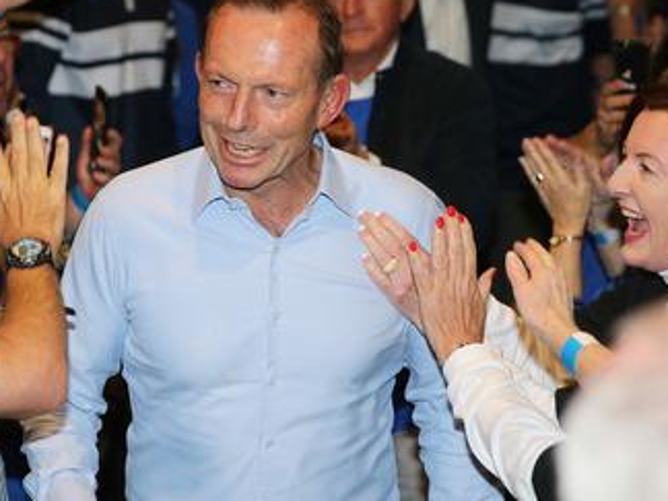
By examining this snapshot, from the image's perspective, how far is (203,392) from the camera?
9.76 ft

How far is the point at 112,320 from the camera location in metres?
3.00

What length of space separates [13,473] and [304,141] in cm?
137

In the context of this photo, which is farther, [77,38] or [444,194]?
[77,38]

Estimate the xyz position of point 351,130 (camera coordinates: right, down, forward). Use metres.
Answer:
(0.04, -0.30, 4.31)

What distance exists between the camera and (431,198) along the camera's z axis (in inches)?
123

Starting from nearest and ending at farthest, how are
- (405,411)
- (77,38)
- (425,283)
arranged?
(425,283) → (405,411) → (77,38)

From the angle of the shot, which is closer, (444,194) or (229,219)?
(229,219)

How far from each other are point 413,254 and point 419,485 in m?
1.61

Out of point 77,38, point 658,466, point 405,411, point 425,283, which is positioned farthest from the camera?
point 77,38

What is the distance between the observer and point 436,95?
465 centimetres

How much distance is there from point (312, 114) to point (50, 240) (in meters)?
0.56

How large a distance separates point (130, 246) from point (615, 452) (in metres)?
1.59

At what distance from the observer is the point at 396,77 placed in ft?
15.5

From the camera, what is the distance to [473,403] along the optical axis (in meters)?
2.67

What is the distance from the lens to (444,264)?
2877mm

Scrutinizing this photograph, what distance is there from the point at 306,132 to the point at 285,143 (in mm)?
58

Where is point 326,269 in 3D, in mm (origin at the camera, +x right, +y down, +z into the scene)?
(-13, 32, 3012)

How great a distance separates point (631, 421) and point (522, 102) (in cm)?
493

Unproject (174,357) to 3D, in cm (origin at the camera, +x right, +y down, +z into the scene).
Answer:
(-27, 18, 295)

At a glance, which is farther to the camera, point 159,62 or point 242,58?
point 159,62

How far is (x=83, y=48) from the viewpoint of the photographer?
5.55 meters

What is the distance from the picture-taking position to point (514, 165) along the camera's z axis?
6183 mm
